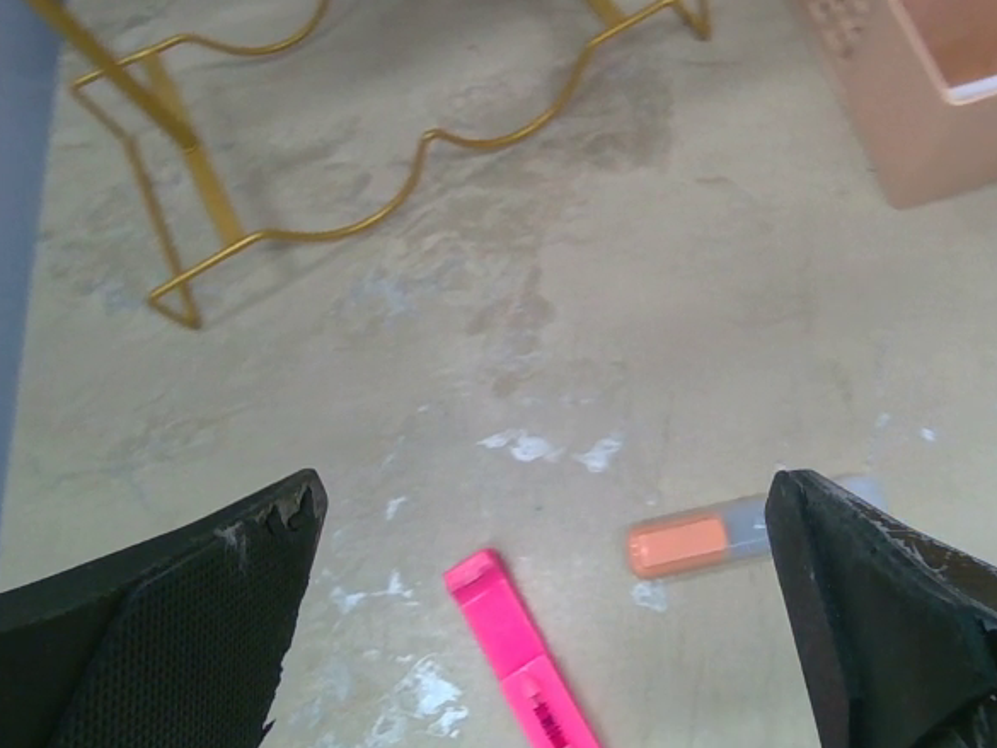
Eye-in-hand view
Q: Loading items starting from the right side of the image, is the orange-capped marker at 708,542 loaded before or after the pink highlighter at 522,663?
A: before
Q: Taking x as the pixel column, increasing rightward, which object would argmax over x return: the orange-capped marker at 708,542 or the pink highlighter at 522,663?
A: the orange-capped marker
